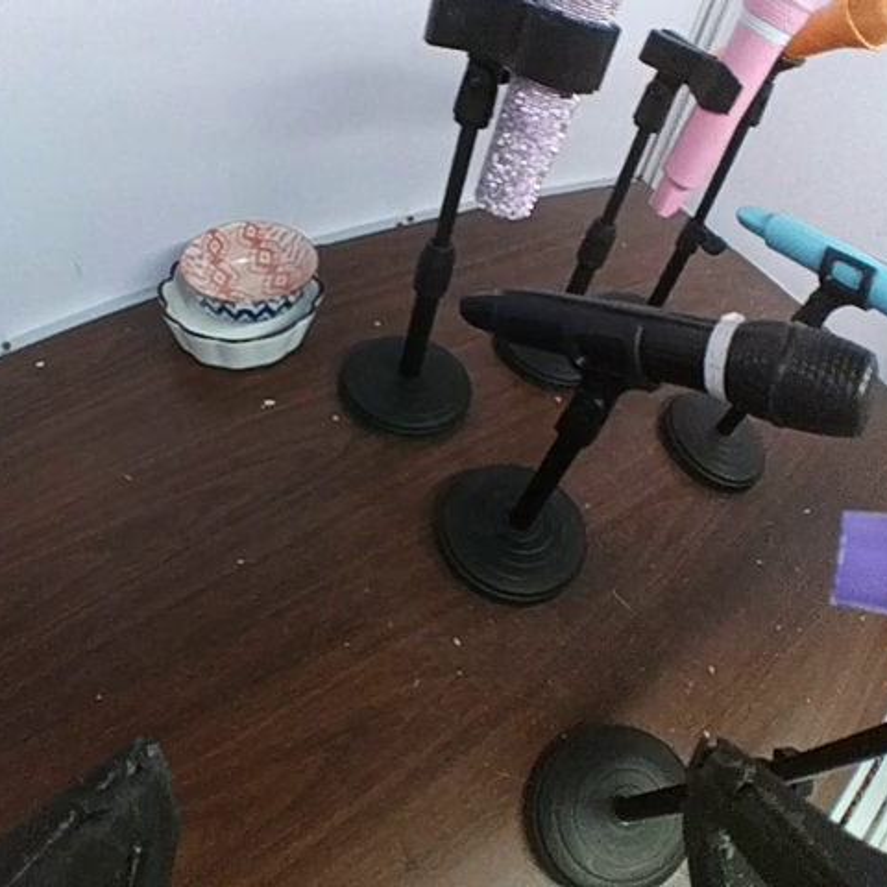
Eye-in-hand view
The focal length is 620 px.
**Question:** If you tore the picture into two strips with a vertical tear separating the black microphone at pixel (801, 377) from the purple microphone at pixel (538, 111), which strip would the purple microphone at pixel (538, 111) be on, the right or left strip? Answer in JSON.
**Answer:** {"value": "left"}

**Question:** Which of the two gets the smaller horizontal pixel coordinate, the purple microphone at pixel (538, 111) or the black microphone at pixel (801, 377)? Answer in JSON.
**Answer:** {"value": "the purple microphone"}

**Question:** Rotating the picture 90 degrees counterclockwise, which would sit farther right, the black microphone at pixel (801, 377) or the purple microphone at pixel (538, 111)? Answer in JSON.
**Answer:** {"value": "the black microphone"}

**Question:** Scanning this photo from top to bottom, which do you reach first, the black microphone at pixel (801, 377) or the purple microphone at pixel (538, 111)? Answer in JSON.
**Answer:** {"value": "the purple microphone"}

